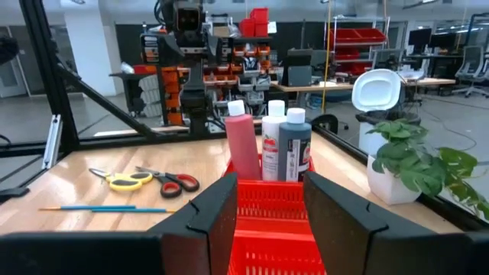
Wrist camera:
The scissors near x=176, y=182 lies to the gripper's left.
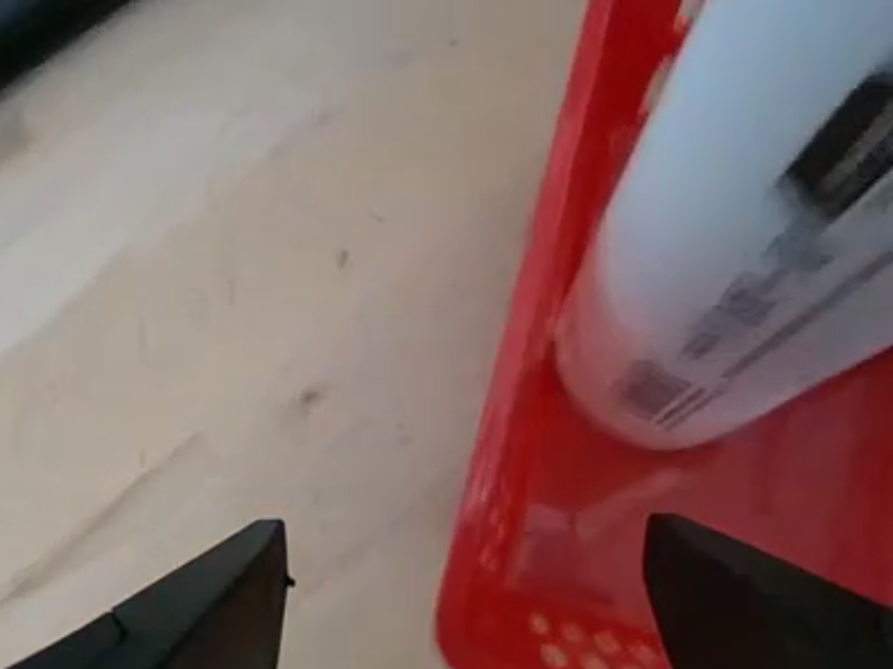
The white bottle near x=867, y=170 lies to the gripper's right.
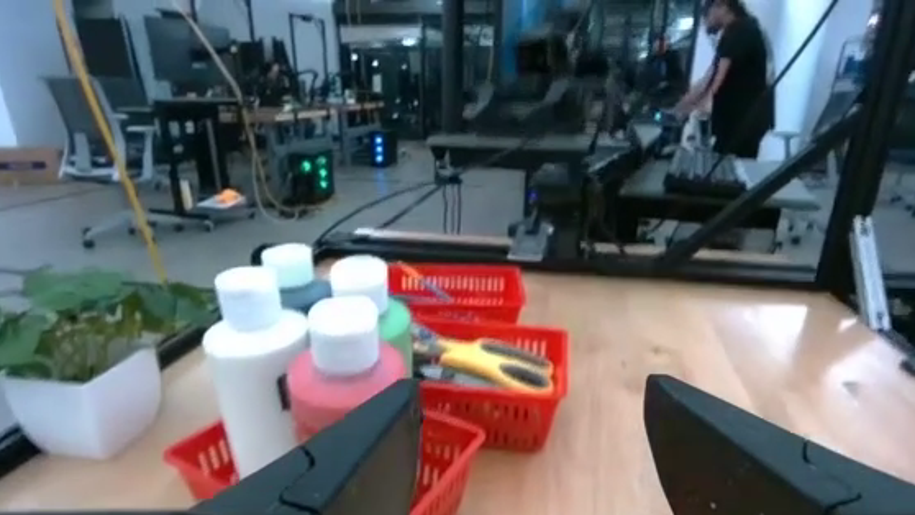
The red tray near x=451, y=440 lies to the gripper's left.
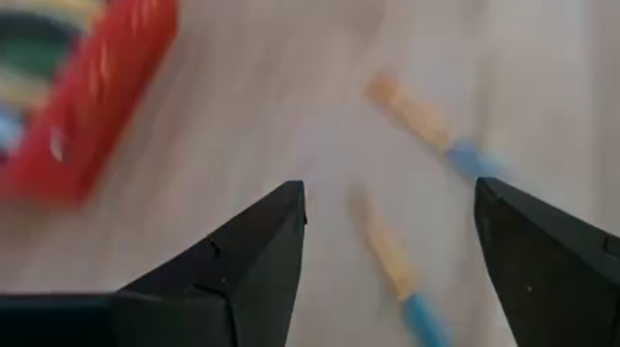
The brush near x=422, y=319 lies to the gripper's right.
